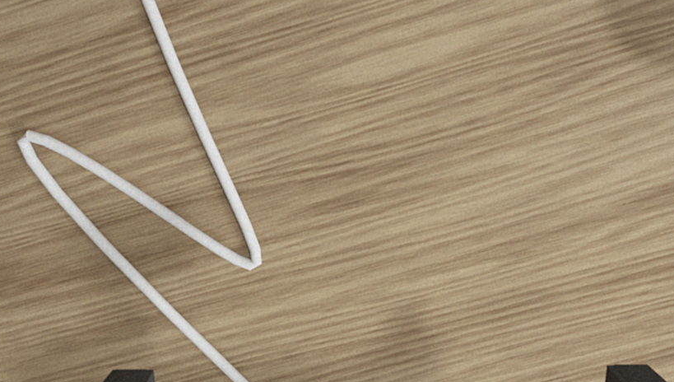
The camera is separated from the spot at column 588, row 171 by 0.26 m.
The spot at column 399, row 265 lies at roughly 0.27 m from the camera.
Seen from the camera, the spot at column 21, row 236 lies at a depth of 0.27 m.
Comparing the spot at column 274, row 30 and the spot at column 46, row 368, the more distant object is the spot at column 46, row 368.
